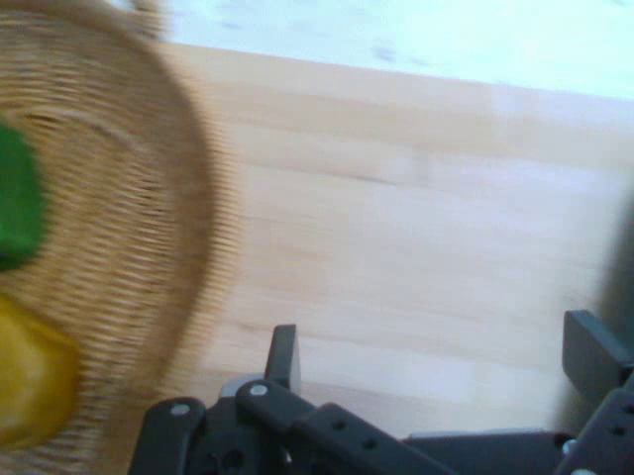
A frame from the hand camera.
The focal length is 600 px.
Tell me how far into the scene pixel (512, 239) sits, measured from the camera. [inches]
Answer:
13.3 in
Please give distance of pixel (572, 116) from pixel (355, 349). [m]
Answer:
0.183 m
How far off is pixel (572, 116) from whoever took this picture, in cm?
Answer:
34.8 cm
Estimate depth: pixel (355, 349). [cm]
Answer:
32.7 cm
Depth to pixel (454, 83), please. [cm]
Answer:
35.2 cm
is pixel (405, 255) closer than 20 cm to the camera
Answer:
Nope
